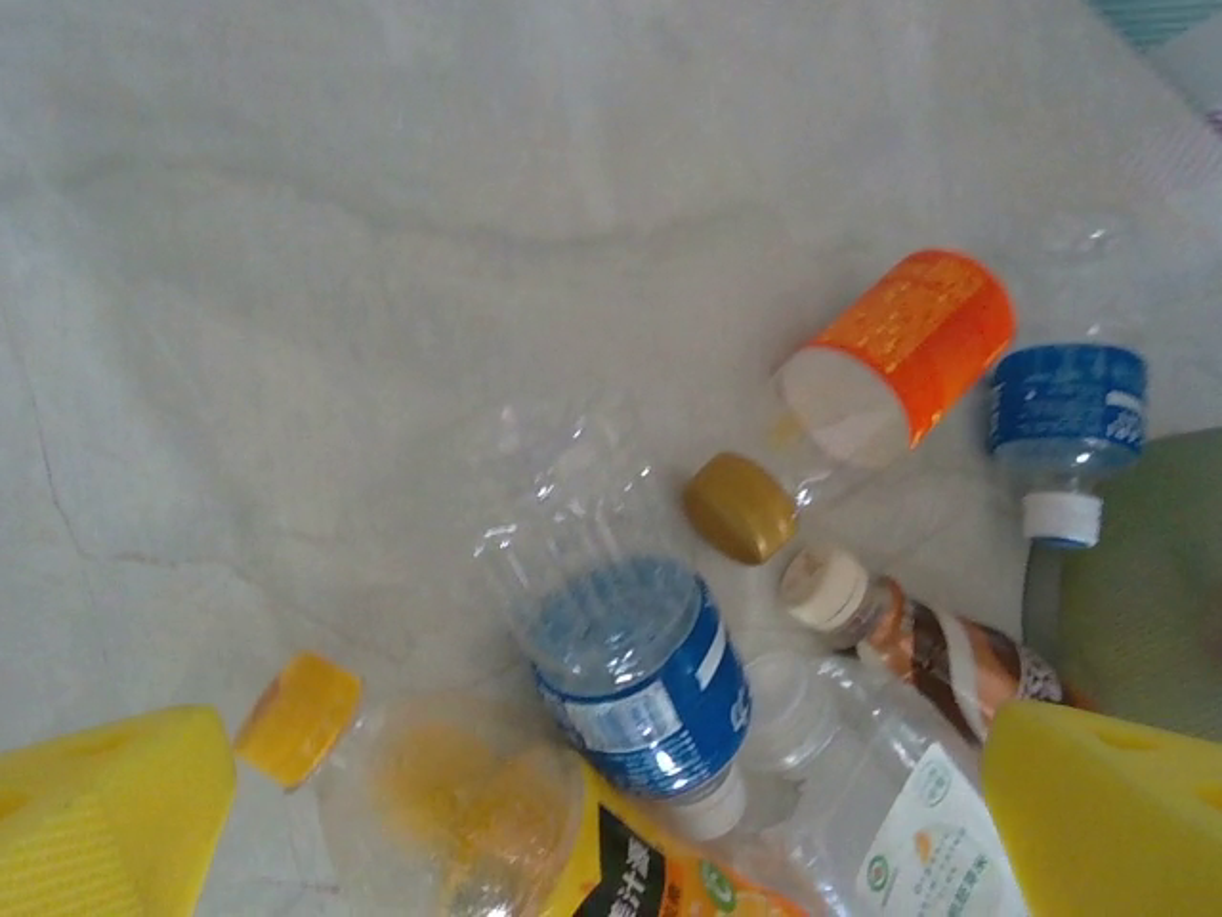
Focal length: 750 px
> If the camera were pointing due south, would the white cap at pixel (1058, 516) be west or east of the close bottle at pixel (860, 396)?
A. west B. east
A
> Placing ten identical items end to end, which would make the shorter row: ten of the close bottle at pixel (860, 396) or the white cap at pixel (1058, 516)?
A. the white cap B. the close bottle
A
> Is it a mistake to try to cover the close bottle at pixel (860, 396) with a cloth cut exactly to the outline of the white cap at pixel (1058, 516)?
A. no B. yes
B
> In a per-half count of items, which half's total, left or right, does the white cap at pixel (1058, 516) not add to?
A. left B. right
A
